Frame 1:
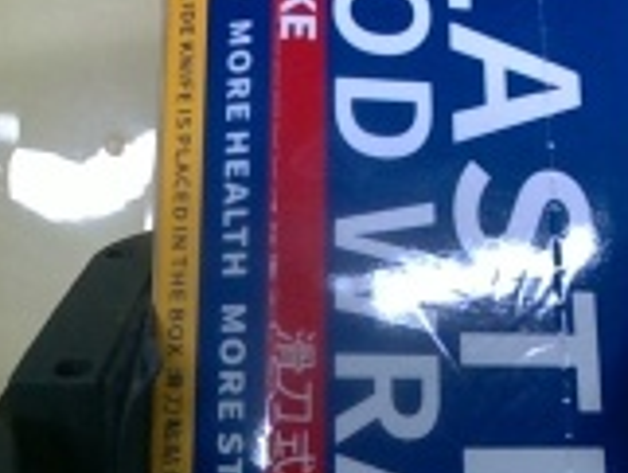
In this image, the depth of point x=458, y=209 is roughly 92 mm.
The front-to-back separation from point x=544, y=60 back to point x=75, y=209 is 263 mm.
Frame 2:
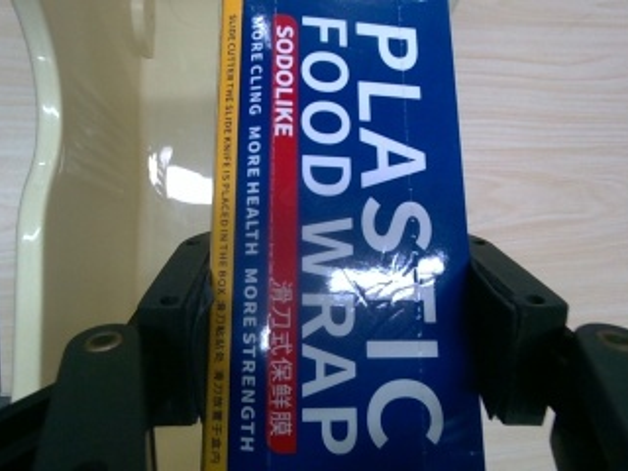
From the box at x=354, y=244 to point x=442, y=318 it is 24 mm.
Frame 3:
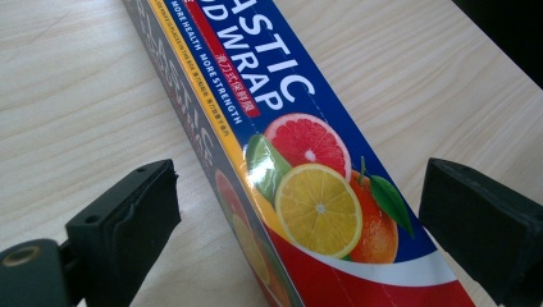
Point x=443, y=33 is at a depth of 235 mm.
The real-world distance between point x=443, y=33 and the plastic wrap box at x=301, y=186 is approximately 226 mm.
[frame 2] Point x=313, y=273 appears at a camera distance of 90 mm.
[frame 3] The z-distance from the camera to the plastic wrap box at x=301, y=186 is 96 mm.
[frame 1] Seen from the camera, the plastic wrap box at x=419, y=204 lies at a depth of 91 mm.
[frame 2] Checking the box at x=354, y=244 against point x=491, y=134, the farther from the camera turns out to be point x=491, y=134.
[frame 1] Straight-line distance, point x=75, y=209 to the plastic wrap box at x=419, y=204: 292 mm.
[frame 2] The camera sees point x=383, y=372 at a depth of 87 mm.
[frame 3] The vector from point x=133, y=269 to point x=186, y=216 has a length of 64 mm.
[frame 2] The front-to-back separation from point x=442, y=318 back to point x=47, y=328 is 72 mm.
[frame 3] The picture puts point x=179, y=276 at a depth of 121 mm.
